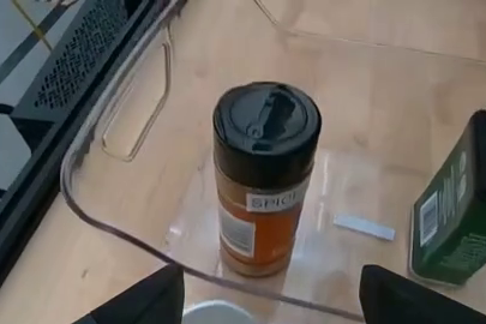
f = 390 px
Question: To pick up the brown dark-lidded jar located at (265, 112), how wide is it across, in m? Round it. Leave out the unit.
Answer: 0.04

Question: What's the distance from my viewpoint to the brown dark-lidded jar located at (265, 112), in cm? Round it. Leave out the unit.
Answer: 16

